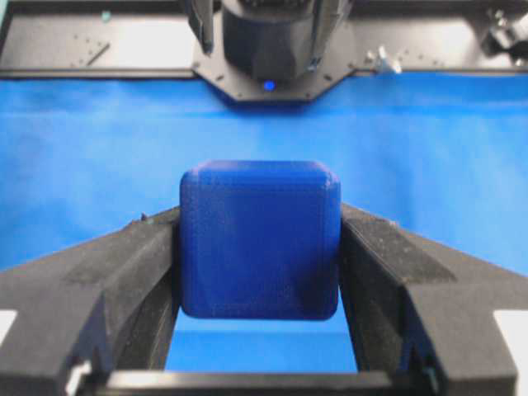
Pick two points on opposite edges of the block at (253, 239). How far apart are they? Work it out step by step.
Real size: about 4.2 cm
Opposite edges: (178, 238), (339, 241)
Size in the image = sqrt((339 - 178)^2 + (241 - 238)^2) = 161 px
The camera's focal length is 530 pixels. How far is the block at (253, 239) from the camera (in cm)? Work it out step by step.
Distance = focal length * real size / size in the image = 530 * 4.2 / 161 = 13.8 cm
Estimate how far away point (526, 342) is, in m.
0.087
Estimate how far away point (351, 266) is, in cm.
13.9
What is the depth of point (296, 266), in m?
0.135
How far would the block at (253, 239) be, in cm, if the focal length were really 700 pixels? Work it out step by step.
Distance = focal length * real size / size in the image = 700 * 4.2 / 161 = 18.3 cm
